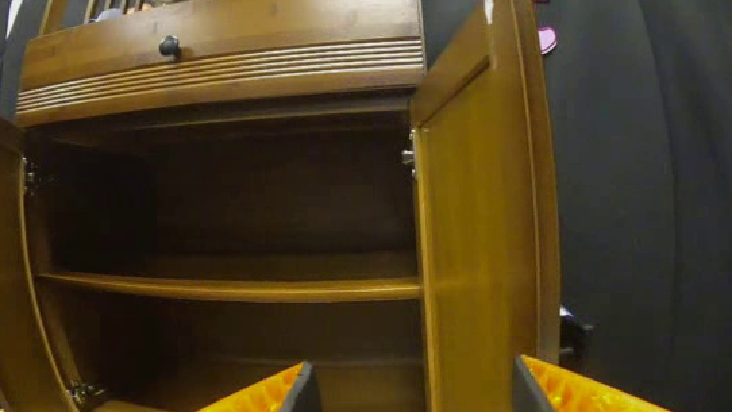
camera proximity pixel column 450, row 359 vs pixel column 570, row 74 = Pixel column 450, row 359.
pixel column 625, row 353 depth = 37.5 inches.
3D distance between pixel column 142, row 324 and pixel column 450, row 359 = 30.0 inches.
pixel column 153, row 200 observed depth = 35.6 inches.
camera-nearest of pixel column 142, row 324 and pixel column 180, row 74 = Pixel column 180, row 74.
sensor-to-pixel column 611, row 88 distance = 37.7 inches.
